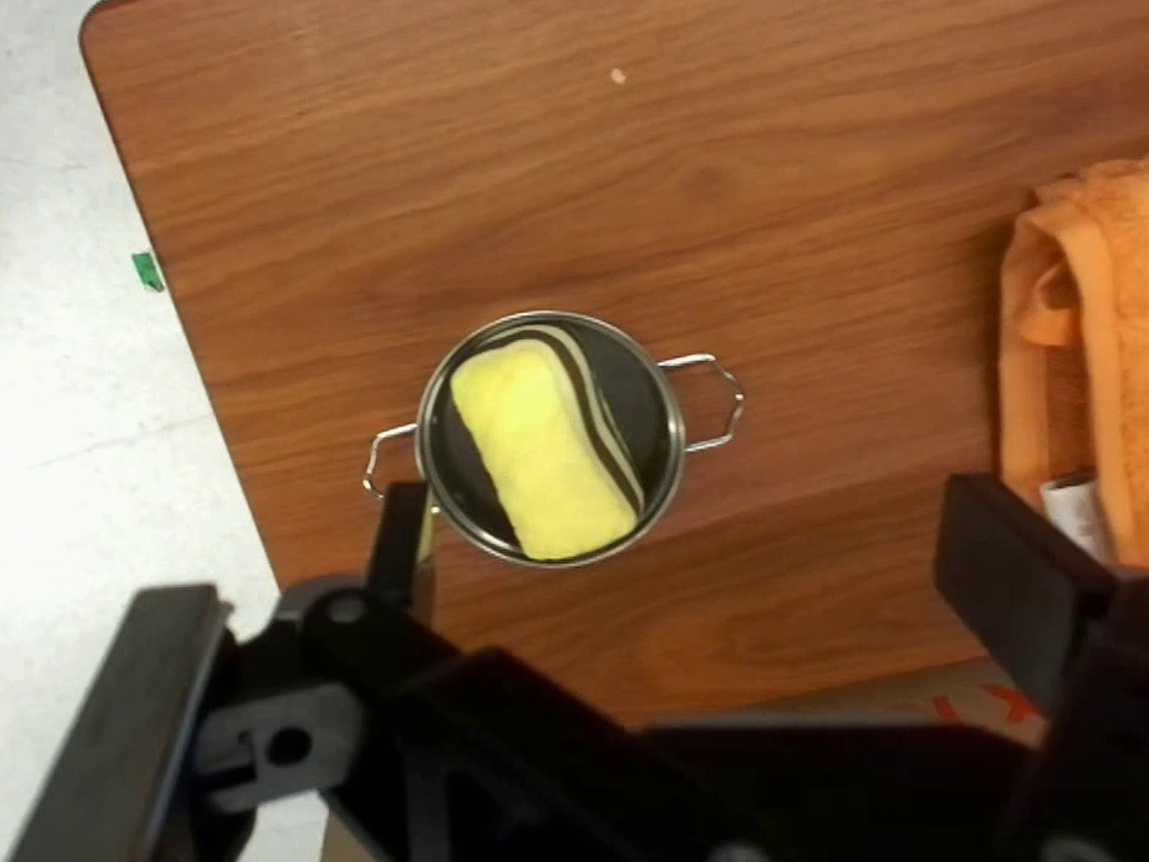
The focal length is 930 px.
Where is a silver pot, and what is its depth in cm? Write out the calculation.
Location: (632, 378)
Opposite edges: (514, 561), (590, 317)
Span in pixels = sqrt((590 - 514)^2 + (561 - 317)^2) = 256 px
Real span ≈ 9.6 cm
Depth = focal length * real span / span in pixels = 930 * 9.6 / 256 = 34.9 cm
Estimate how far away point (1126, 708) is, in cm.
9.0
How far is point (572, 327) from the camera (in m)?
0.329
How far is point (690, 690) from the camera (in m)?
0.399
